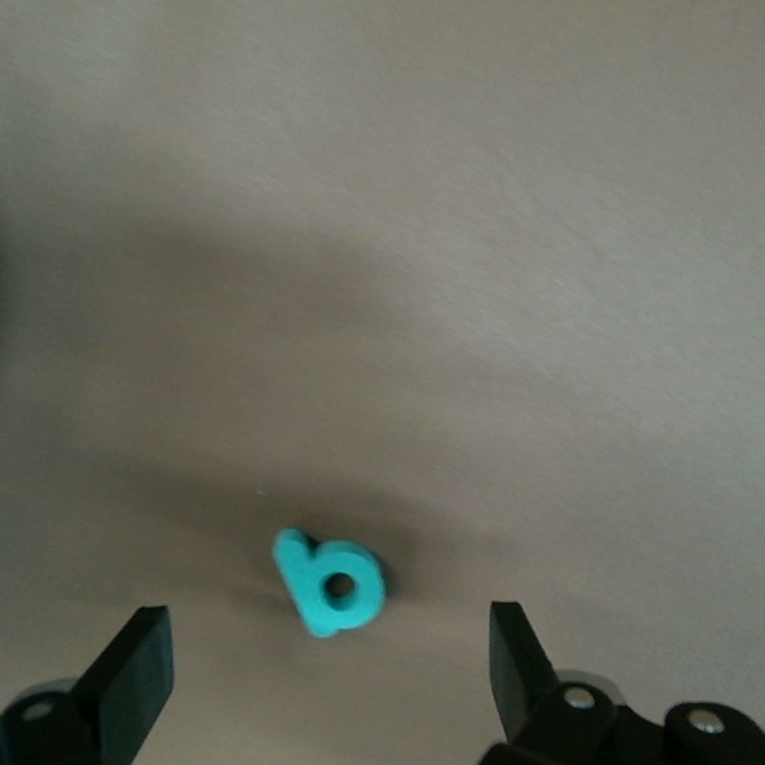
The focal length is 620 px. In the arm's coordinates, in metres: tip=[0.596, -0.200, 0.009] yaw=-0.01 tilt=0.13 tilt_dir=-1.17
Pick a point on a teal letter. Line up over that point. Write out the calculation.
Teal letter: at (330, 584)
Spot straight below the gripper: (333, 599)
Error right in the image ≈ -0.001 m
Error up in the image ≈ 0.002 m
Image right, in the arm's axes = (cos(yaw), sin(yaw)) = (cos(-0.01), sin(-0.01)) = (1.000, -0.010)
Image up, in the arm's axes = (-sin(yaw), cos(yaw)) = (0.010, 1.000)
Move = error right * image right + error up * image up = -0.001 * (1.000, -0.010) + 0.002 * (0.010, 1.000) = (-0.001, 0.002) m
Target = tip + move = (0.596, -0.200) + (-0.001, 0.002) = (0.595, -0.198) m
Length of the move = sqrt((-0.001)^2 + 0.002^2) = 0.002 m
Lined up to begin with (within 0.02 m)? 0.002 < 0.02, so yes
